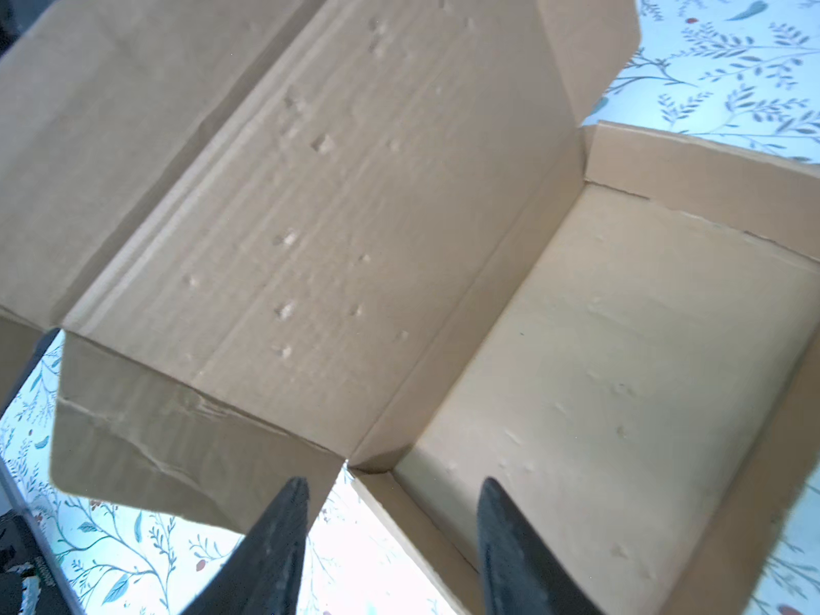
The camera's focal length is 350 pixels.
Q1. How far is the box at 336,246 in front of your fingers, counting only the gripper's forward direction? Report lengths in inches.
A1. 3.5

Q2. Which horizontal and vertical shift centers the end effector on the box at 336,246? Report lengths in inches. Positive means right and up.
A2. -0.9, 1.4

